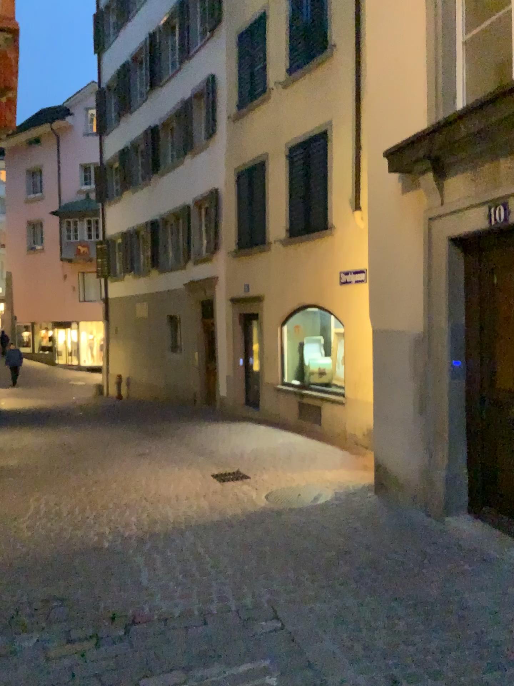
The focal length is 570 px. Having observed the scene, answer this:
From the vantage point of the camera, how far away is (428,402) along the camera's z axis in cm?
490

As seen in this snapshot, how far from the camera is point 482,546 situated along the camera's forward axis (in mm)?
4066

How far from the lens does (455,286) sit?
184 inches

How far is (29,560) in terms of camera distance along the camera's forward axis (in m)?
4.09

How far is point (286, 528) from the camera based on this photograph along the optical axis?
4621mm

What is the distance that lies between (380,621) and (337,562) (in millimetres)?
845

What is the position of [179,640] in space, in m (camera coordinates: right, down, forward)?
(-0.39, 1.55, 2.91)

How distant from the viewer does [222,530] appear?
4.60m

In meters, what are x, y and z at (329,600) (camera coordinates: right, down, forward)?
(0.43, 1.53, 3.31)

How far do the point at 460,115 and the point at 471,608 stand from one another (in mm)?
3199

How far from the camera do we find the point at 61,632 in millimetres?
3045

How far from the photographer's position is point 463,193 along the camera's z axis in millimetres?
4406

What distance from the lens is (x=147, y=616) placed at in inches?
126

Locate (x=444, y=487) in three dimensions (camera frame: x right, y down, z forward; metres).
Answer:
(1.59, 1.28, 4.81)
